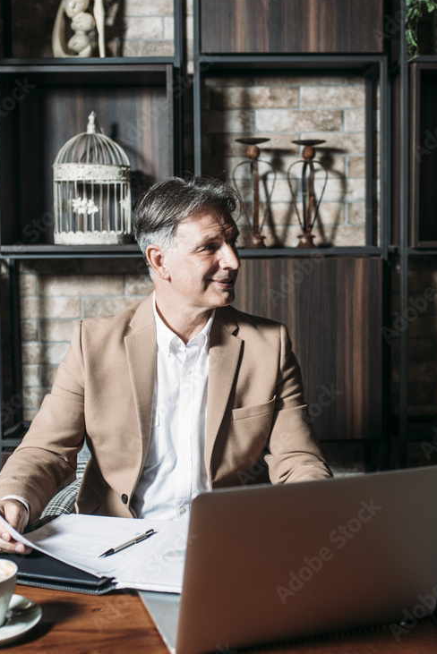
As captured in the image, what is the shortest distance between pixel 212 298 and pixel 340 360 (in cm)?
89

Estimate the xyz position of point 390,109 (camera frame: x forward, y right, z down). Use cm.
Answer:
(244, 64, -80)

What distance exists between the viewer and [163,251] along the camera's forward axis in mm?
1681

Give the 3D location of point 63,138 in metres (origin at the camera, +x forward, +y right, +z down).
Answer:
(2.56, -0.60, -0.73)

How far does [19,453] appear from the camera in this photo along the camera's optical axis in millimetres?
1496

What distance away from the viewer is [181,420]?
1620 millimetres

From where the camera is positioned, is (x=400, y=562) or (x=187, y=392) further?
(x=187, y=392)

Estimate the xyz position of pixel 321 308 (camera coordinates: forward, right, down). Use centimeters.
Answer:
(236, 36, -7)

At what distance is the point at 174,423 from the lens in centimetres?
162

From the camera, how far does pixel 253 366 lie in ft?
5.38

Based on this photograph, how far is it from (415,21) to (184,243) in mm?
1250

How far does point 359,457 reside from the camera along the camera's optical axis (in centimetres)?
277

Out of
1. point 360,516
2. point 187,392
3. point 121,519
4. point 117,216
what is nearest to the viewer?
point 360,516

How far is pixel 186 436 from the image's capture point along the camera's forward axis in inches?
63.2

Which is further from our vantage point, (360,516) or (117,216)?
(117,216)

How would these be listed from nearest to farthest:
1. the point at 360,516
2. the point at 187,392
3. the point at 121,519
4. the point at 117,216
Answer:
the point at 360,516 < the point at 121,519 < the point at 187,392 < the point at 117,216

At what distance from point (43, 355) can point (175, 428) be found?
1.24 m

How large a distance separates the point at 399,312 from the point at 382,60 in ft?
3.23

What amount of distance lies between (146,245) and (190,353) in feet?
1.00

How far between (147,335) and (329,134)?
4.63 ft

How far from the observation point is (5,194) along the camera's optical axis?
93.1 inches

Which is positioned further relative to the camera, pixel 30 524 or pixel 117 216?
pixel 117 216

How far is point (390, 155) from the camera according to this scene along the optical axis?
8.06ft
